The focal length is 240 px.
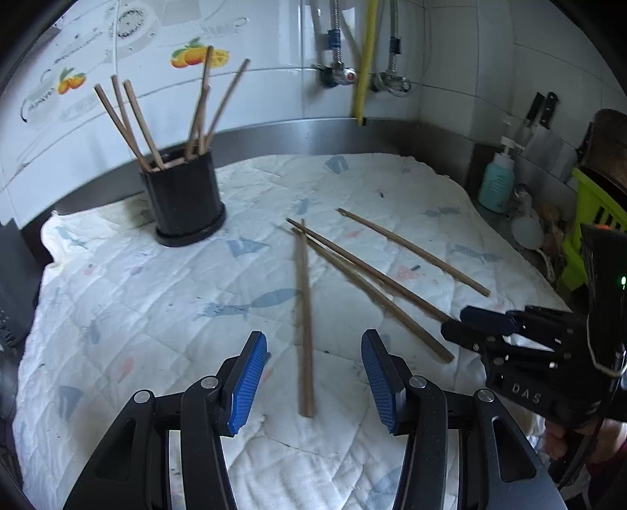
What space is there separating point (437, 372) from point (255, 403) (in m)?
0.143

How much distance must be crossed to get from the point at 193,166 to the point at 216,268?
0.418ft

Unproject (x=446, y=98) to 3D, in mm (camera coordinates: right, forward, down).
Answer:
(314, 392, -410)

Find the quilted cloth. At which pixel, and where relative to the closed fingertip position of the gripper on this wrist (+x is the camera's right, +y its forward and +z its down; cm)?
[157, 314], offset (-16.0, 7.6, 0.8)

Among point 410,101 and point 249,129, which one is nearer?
point 249,129

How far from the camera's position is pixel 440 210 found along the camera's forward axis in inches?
13.75

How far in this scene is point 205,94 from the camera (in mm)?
152

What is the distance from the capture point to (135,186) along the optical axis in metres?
0.310

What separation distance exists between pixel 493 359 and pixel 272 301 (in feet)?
0.618

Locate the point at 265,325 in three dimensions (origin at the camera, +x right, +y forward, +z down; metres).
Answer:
(-0.042, 0.203, 0.046)

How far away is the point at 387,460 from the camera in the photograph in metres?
0.118

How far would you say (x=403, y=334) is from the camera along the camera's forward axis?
0.630 feet

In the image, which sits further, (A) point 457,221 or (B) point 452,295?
(A) point 457,221

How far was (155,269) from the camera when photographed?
0.255 meters

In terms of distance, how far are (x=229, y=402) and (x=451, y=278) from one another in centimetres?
25.3

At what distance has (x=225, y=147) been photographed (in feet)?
1.158

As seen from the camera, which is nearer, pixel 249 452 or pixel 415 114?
pixel 249 452

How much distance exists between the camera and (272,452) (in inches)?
4.95
